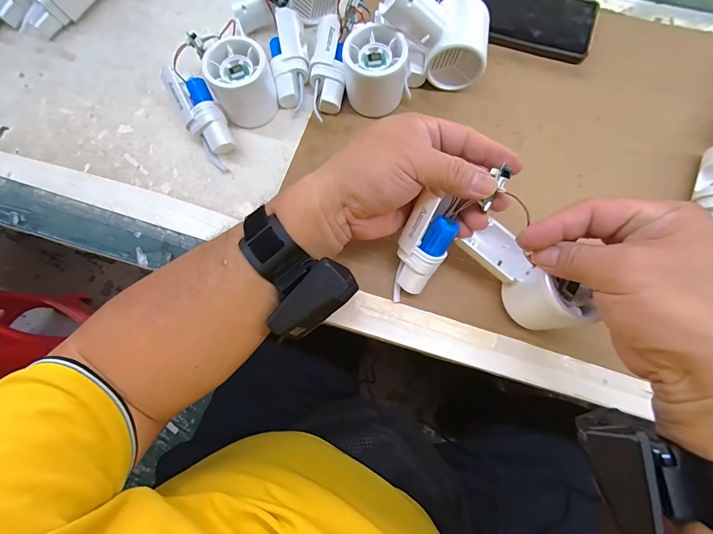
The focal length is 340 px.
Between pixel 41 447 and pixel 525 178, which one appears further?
pixel 525 178

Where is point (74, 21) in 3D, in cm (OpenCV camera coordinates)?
(-32.0, -27.8, 38.8)

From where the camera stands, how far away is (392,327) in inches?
11.86

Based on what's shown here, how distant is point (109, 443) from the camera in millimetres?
227

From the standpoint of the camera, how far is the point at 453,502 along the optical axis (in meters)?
0.371

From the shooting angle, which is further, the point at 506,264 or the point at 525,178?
the point at 525,178

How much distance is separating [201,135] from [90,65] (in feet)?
0.572

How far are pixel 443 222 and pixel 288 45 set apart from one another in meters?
0.248

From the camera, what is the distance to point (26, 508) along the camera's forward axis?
17.3cm

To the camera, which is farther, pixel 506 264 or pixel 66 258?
pixel 66 258

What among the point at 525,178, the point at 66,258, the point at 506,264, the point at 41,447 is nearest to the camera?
the point at 41,447

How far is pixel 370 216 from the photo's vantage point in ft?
0.823

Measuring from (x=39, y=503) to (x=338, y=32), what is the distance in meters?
0.416

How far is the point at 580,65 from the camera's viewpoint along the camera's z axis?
0.357m

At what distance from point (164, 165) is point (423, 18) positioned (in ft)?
0.924

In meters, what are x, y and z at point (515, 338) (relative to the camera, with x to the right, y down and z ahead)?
(0.138, 0.062, 0.297)

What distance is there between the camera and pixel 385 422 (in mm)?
404

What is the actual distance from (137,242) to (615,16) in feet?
1.806

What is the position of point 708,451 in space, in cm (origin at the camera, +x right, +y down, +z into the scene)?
(17.3, 9.1, 16.8)

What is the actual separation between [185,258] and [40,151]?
0.249 meters

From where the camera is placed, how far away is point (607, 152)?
335mm

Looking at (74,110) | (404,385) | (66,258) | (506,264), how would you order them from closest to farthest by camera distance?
(506,264) < (74,110) < (404,385) < (66,258)

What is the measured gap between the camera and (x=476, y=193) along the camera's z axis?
0.233 metres
